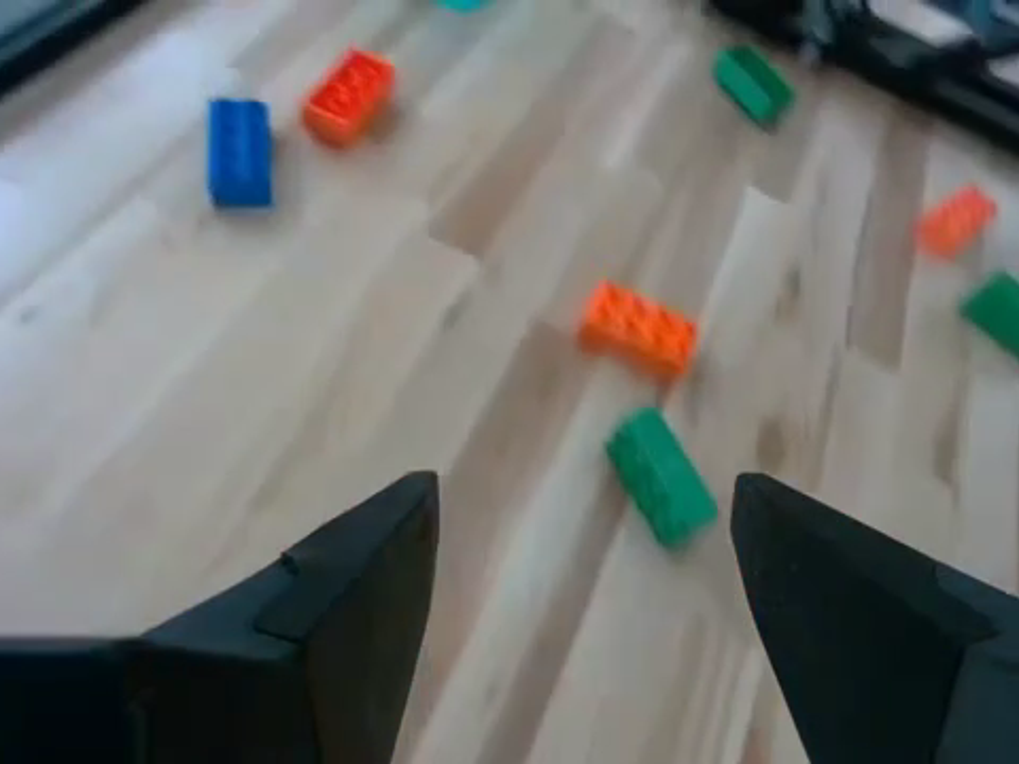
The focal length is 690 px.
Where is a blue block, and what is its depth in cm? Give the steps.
Position in the image: (240, 128)
Endpoints: (209, 153), (270, 153)
Apparent size = 270 − 209 = 61 px
Real size ≈ 3.2 cm
Distance = focal length × real size ÷ apparent size = 690 × 3.2 ÷ 61 = 36.2 cm
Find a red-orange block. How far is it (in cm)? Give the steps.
Position in the image: (631, 327)
Endpoints: (587, 310), (692, 351)
Apparent size = √((692 − 587)² + (351 − 310)²) = 113 px
Real size ≈ 6.1 cm
Distance = focal length × real size ÷ apparent size = 690 × 6.1 ÷ 113 = 37.2 cm
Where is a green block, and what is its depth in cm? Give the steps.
Position in the image: (665, 487)
Endpoints: (625, 421), (694, 533)
Apparent size = √((694 − 625)² + (533 − 421)²) = 132 px
Real size ≈ 6.2 cm
Distance = focal length × real size ÷ apparent size = 690 × 6.2 ÷ 132 = 32.4 cm
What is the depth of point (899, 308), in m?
0.460
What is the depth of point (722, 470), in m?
0.368
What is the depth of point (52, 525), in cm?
28.0
